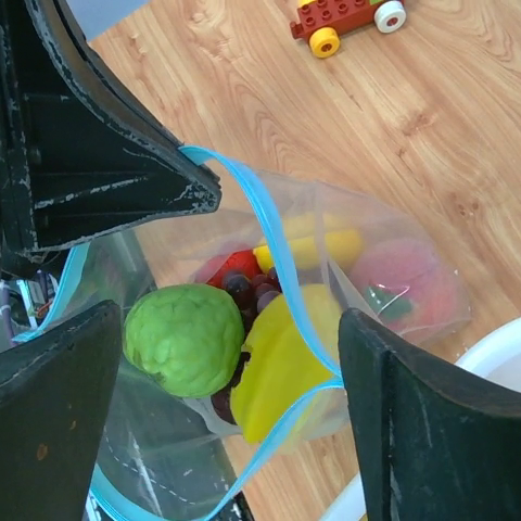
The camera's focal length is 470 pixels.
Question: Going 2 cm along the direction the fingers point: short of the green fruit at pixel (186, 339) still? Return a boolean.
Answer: True

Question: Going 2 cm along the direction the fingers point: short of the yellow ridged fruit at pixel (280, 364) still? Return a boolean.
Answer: True

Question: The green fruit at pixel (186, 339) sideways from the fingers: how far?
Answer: 2.9 cm left

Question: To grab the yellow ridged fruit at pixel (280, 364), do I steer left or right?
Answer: Right

